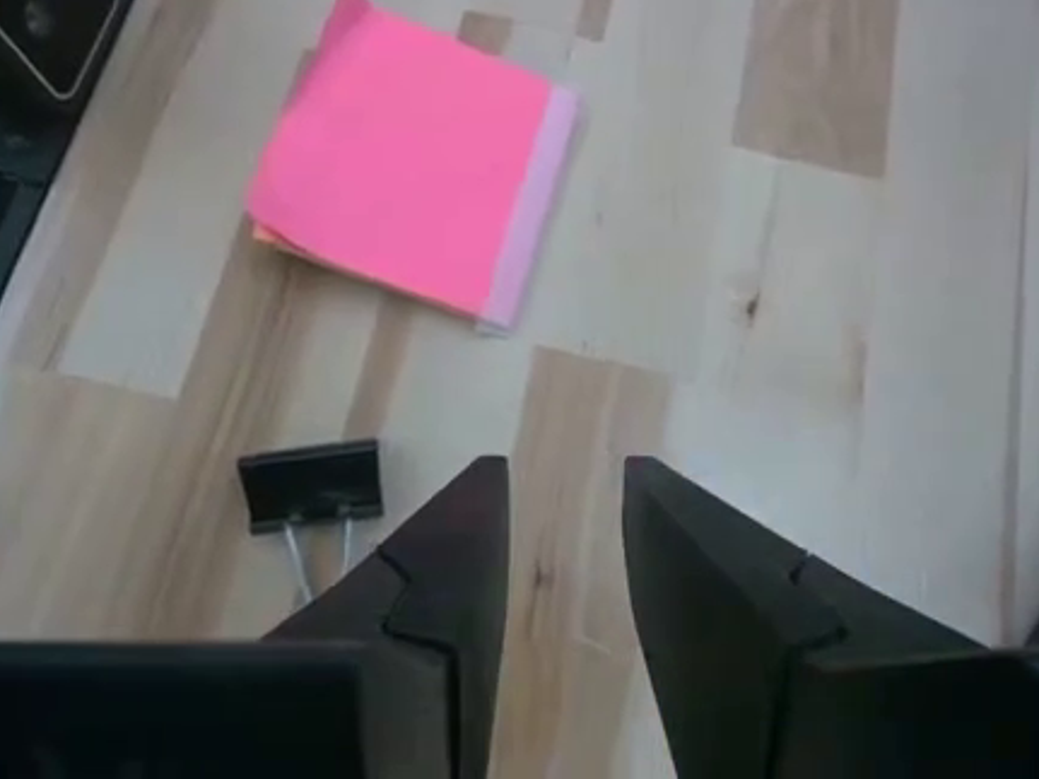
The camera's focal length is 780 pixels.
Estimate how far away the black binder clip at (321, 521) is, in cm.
18.9
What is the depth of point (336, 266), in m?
0.202
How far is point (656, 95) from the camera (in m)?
0.236
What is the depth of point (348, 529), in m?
0.194
